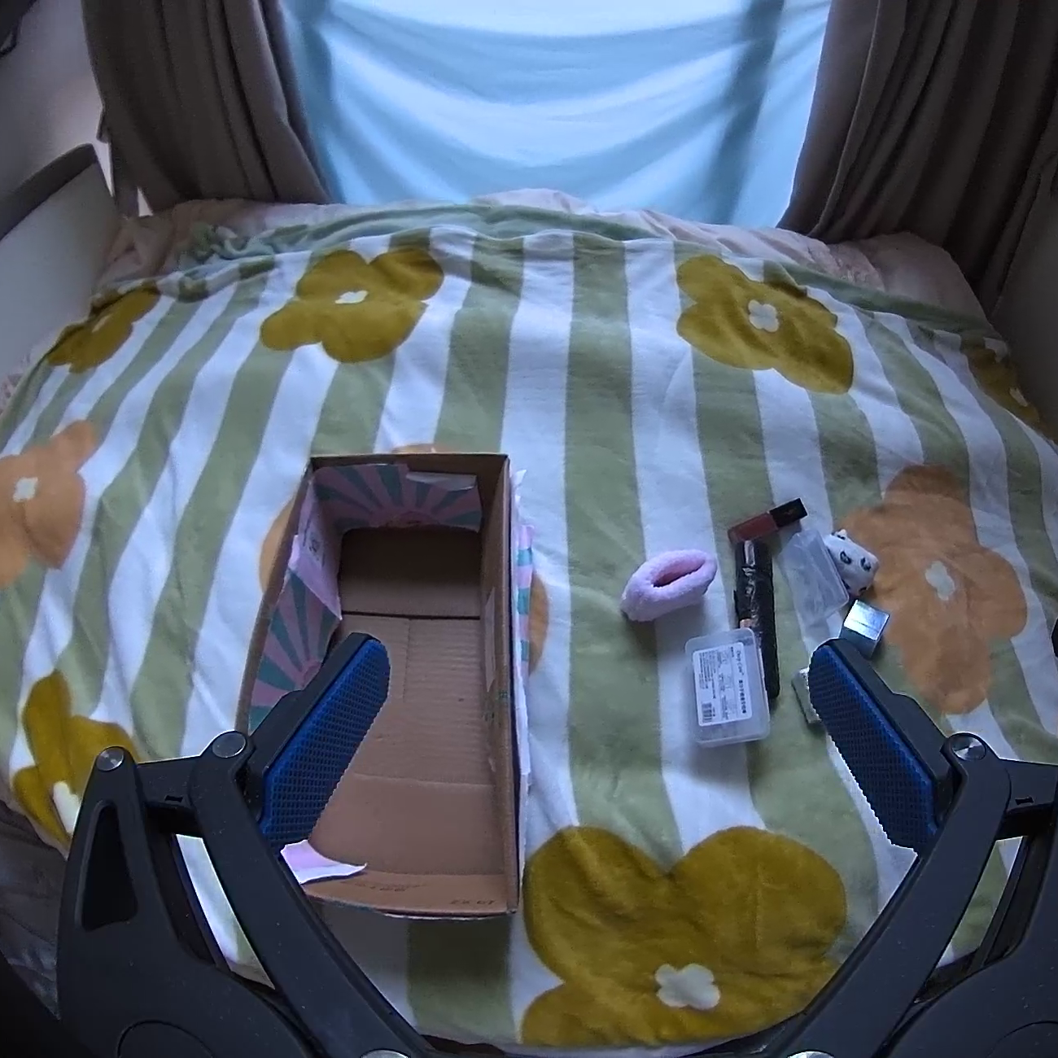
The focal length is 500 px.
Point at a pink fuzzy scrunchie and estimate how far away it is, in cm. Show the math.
Location: (671, 582)
Opposite edges: (620, 602), (716, 562)
Size in the image = √((716 − 620)² + (602 − 562)²) = 104 px
Actual size ≈ 8.5 cm
Depth = focal length × actual size ÷ size in the image = 500 × 8.5 ÷ 104 = 40.9 cm
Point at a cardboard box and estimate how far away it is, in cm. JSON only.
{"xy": [399, 548], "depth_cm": 41.9}
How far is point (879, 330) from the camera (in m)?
0.63
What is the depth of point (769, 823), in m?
0.30
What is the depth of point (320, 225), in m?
0.69
